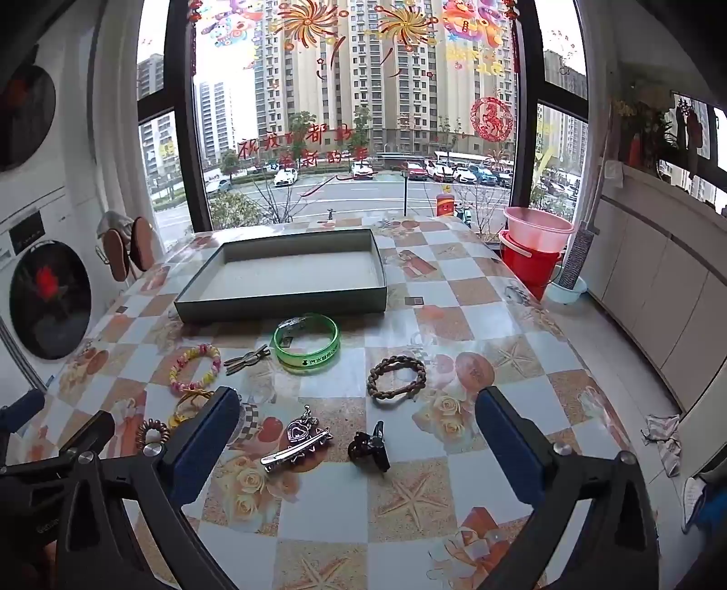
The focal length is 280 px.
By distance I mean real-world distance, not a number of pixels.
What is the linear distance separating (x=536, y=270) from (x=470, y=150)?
0.69m

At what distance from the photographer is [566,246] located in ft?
3.86

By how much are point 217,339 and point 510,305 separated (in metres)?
0.38

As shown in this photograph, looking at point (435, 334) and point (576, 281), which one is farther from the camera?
point (576, 281)

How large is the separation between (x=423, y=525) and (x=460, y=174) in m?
1.48

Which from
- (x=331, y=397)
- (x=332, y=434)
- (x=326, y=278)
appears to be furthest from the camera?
(x=326, y=278)

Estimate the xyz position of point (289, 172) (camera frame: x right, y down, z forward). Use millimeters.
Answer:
(-324, -673, 1225)

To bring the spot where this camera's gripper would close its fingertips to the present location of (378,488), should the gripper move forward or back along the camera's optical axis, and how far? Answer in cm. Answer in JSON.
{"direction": "forward", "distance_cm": 4.6}

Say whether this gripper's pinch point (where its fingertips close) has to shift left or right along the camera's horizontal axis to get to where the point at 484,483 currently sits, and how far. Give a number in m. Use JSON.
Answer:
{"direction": "right", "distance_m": 0.095}

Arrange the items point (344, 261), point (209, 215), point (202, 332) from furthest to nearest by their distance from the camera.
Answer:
point (209, 215), point (344, 261), point (202, 332)

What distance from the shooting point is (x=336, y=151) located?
1.18m

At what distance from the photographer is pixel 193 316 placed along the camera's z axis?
0.34m

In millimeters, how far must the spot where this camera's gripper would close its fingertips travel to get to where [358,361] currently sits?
156

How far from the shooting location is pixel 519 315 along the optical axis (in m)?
0.31

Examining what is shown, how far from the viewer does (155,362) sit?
282mm

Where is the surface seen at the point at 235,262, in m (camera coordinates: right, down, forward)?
(-0.230, -0.091, 0.493)

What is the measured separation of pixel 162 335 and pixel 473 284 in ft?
1.49

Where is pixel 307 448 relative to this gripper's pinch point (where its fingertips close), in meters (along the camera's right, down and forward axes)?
(-0.039, 0.072, 0.070)

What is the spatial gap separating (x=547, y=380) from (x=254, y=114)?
145.3 cm

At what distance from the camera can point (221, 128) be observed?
3.429ft

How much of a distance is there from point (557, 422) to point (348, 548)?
204 millimetres

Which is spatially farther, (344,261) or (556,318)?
(556,318)

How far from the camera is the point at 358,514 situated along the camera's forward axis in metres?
0.16

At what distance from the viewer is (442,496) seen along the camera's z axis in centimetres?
16.2

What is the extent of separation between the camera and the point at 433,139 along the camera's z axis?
114.2cm

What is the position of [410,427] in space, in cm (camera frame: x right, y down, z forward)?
(4.6, 9.8, 21.6)

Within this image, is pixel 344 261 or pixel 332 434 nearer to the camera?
pixel 332 434
